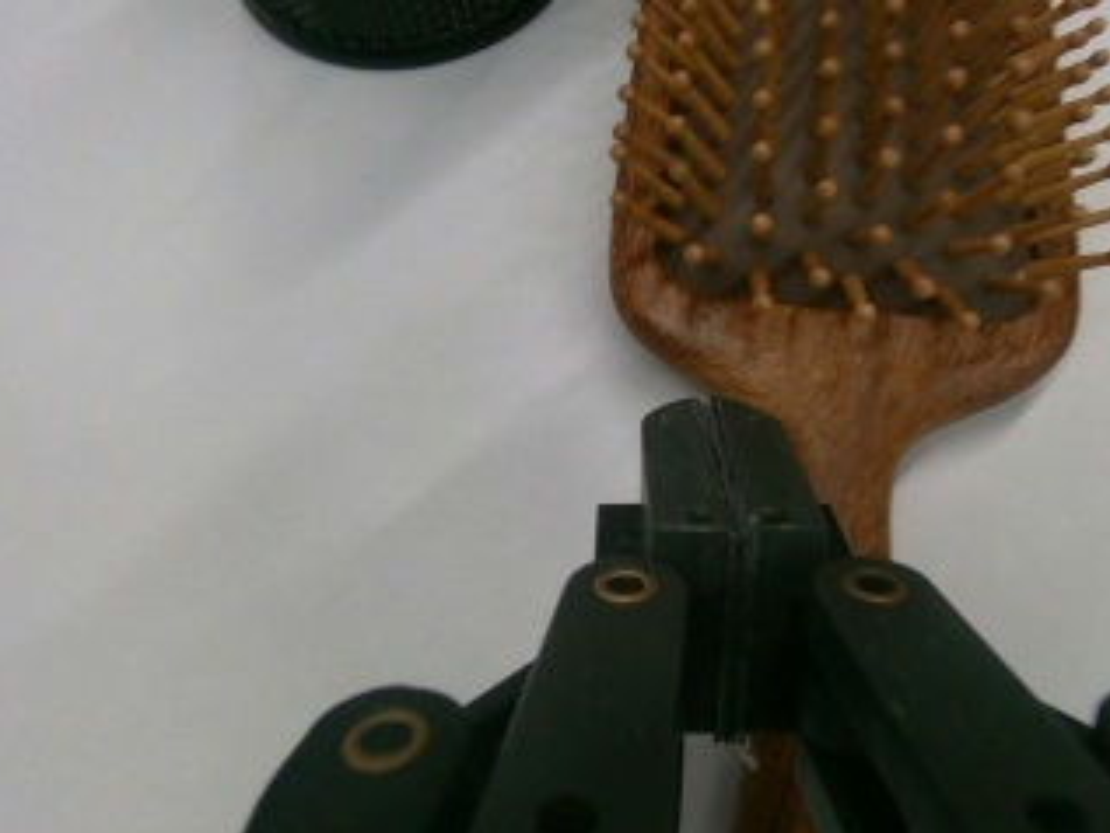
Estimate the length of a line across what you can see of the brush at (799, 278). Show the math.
Real size ~ 7.9 cm
Opposite edges: (614, 278), (1076, 278)
Size in the image = 1076 - 614 = 462 px
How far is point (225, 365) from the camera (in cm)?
14.4
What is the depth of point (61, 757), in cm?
12.1
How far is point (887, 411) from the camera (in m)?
0.123
